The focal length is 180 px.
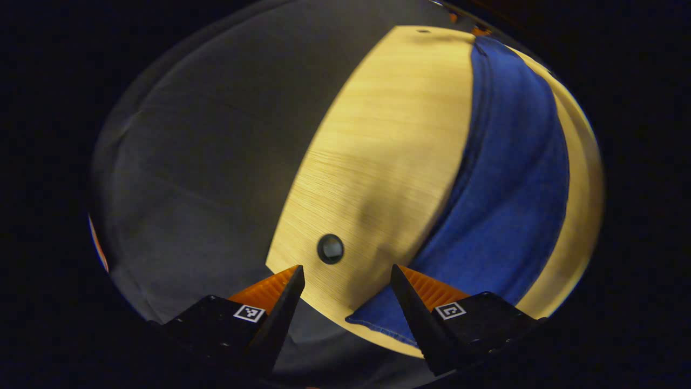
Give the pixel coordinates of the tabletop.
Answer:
(378, 151)

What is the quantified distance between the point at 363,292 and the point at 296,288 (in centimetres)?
11.0

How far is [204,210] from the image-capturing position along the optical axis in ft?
0.569

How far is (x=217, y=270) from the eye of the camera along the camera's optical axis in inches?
8.50

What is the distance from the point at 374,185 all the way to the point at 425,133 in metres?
0.094

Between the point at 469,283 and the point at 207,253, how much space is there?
0.349m

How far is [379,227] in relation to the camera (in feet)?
0.625

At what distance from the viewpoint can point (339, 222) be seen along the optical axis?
21.7 centimetres

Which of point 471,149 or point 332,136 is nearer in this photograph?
point 471,149

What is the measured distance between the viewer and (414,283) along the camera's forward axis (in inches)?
4.25

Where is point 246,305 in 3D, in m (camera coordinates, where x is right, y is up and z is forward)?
(-0.056, -0.069, 0.068)

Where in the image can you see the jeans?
[507,178]

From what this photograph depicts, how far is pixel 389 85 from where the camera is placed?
201 mm

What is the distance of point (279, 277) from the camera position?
0.393ft

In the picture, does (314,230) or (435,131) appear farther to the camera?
(314,230)

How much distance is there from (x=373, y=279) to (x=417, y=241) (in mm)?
75

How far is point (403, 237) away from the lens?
0.175 meters

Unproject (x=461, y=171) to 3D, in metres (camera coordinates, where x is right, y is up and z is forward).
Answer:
(0.122, 0.031, 0.148)
